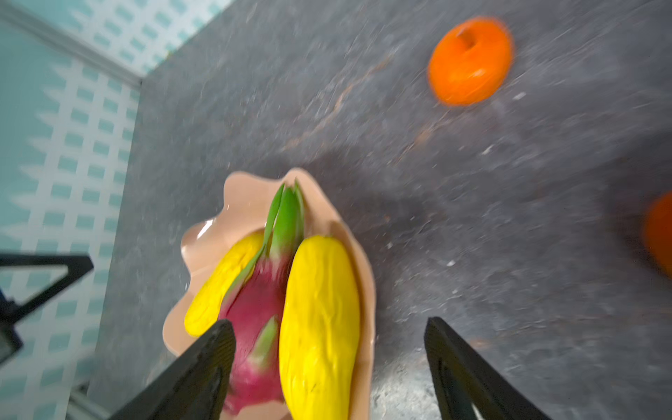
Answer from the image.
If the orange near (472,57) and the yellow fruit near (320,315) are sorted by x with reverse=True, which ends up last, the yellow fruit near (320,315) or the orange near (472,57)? the yellow fruit
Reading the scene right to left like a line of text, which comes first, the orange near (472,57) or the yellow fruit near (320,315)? the orange
